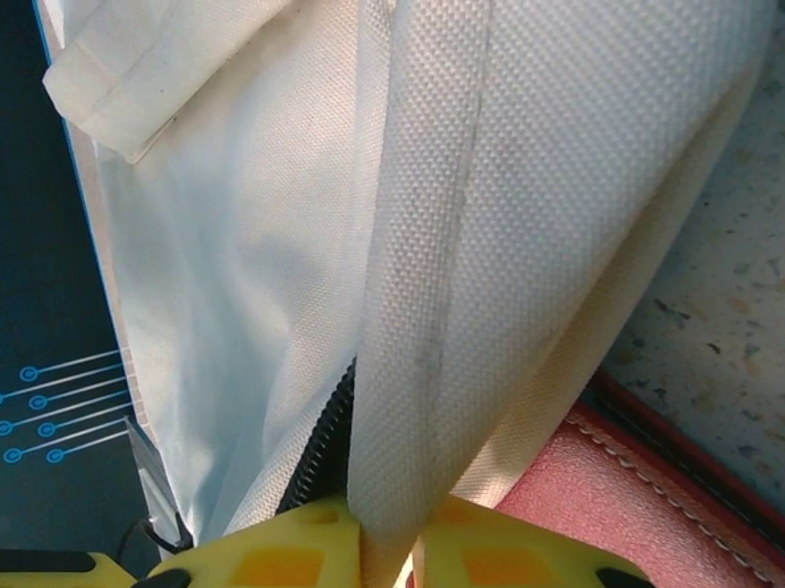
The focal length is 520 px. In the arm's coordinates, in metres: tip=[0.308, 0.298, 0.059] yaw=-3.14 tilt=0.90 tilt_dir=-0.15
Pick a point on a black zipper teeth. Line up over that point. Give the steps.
Black zipper teeth: at (324, 449)
Going straight down, the gripper lands at: (460, 475)
Error right in the image ≈ -0.004 m
Error up in the image ≈ 0.016 m
Image right, in the arm's axes = (cos(yaw), sin(yaw)) = (cos(-3.14), sin(-3.14)) = (-1.000, -0.002)
Image up, in the arm's axes = (-sin(yaw), cos(yaw)) = (0.002, -1.000)
Move = error right × image right + error up × image up = -0.004 × (-1.000, -0.002) + 0.016 × (0.002, -1.000) = (0.004, -0.016) m
Goal = tip + move = (0.308, 0.298) + (0.004, -0.016) = (0.312, 0.282) m
Length of the move = √(0.004² + (-0.016)²) = 0.016 m
Already lined up (within 0.02 m)? 0.016 < 0.02, so yes
